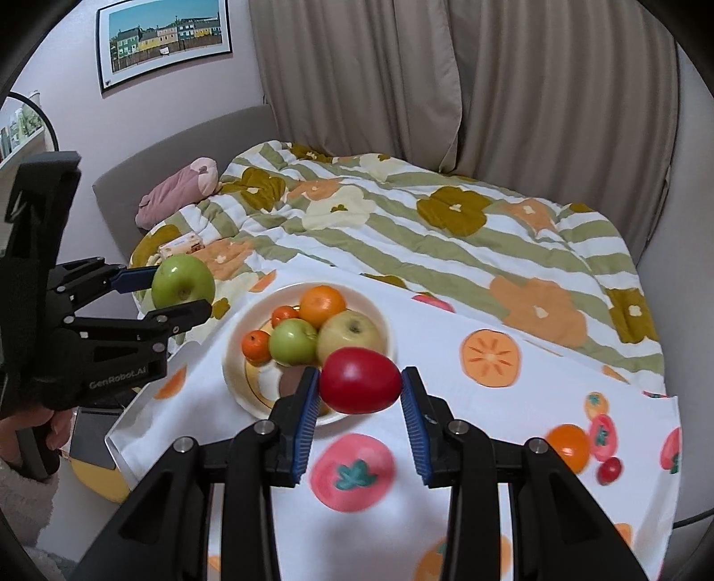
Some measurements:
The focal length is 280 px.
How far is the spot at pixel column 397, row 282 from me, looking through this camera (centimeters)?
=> 68.3 cm
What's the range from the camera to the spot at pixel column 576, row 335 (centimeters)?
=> 48.8 cm
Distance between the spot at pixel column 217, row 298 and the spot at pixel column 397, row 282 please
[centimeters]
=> 48.6 cm
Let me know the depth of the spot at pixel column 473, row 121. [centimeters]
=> 86.7 cm
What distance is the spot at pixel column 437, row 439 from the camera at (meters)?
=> 0.071 m
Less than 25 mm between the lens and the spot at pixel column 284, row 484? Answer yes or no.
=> no
